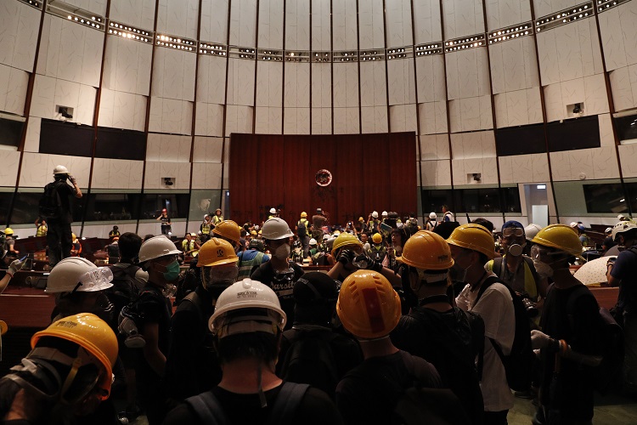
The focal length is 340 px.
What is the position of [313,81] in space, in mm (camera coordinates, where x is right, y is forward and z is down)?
(-228, 16750, -6419)

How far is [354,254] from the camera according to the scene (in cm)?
291

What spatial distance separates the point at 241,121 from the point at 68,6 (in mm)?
7387

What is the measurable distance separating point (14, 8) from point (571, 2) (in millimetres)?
19932

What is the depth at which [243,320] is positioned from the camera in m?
1.10

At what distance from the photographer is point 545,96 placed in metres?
14.1

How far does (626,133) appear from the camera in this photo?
488 inches

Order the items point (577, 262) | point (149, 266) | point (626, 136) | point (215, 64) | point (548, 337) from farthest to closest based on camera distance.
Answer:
point (215, 64), point (626, 136), point (577, 262), point (149, 266), point (548, 337)

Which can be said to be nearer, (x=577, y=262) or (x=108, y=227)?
(x=577, y=262)

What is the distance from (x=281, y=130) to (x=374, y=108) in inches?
183

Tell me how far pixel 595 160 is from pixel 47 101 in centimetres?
2023

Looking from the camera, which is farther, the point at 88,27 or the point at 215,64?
the point at 215,64

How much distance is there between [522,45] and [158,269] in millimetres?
17174

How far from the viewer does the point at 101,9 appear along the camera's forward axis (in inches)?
526

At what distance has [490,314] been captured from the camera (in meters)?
1.99

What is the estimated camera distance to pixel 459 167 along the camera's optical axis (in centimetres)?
1564

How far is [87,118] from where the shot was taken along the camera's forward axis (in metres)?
13.1

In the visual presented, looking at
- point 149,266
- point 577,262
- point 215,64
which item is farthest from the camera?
point 215,64

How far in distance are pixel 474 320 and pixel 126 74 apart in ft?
53.4

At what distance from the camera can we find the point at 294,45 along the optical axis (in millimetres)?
16562

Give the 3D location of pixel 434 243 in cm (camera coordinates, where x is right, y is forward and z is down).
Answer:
(65, 191, 17)

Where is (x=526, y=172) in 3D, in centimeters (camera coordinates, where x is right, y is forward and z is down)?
(875, 1442, -170)
